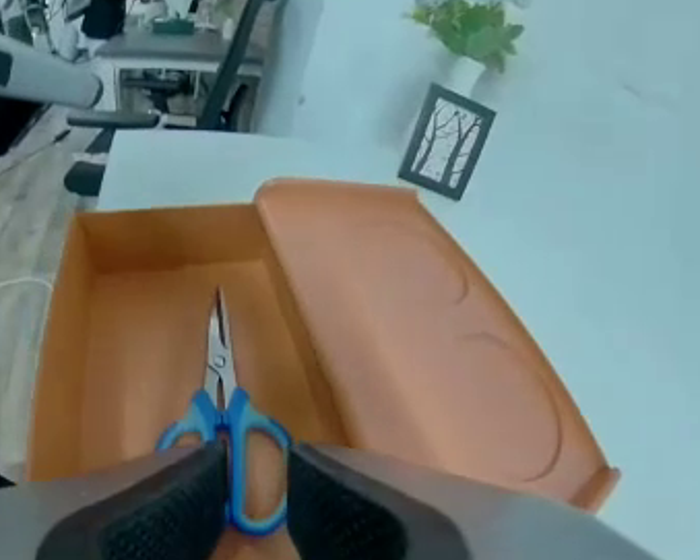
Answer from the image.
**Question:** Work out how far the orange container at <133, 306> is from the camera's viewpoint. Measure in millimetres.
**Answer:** The camera is 182 millimetres from the orange container at <133, 306>.

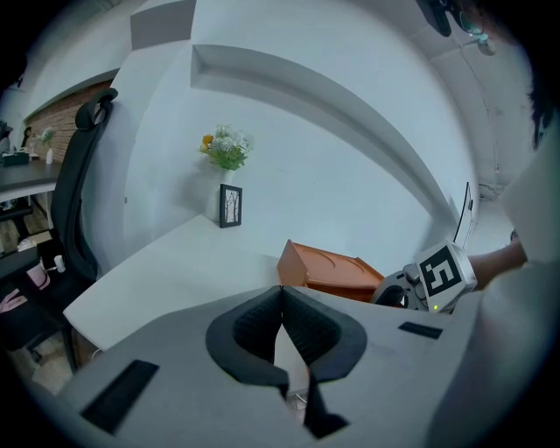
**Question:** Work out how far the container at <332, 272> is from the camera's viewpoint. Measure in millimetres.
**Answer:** The camera is 248 millimetres from the container at <332, 272>.

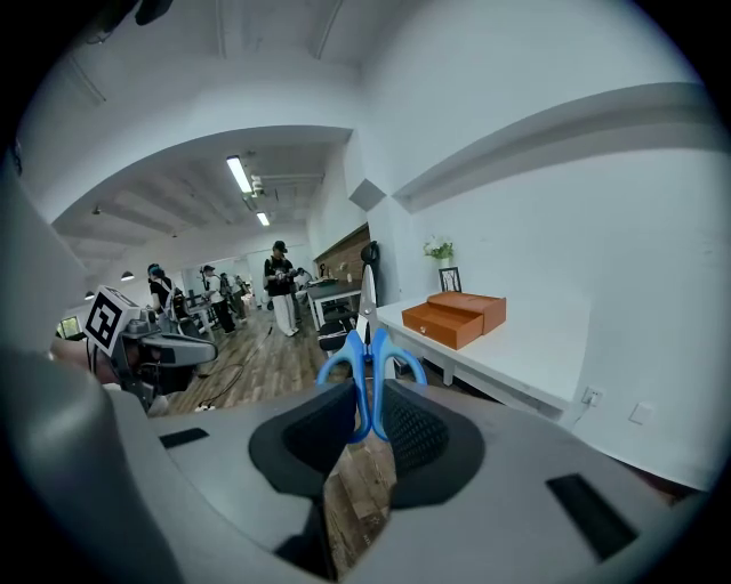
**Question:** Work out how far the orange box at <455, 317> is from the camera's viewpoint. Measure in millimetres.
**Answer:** The camera is 572 millimetres from the orange box at <455, 317>.

